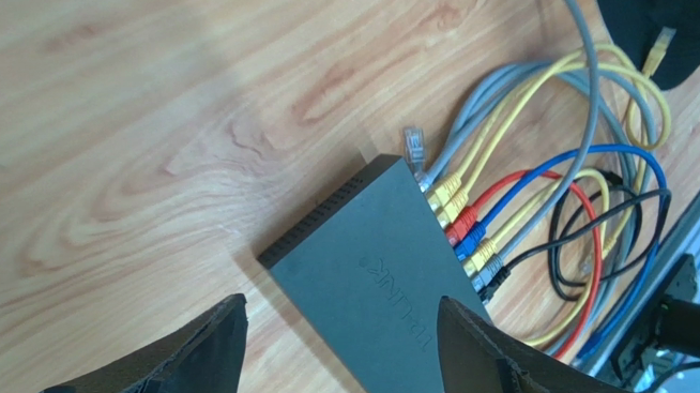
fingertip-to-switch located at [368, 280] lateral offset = 0.015 meters to the right.
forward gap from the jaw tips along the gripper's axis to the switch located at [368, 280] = 0.081 meters.
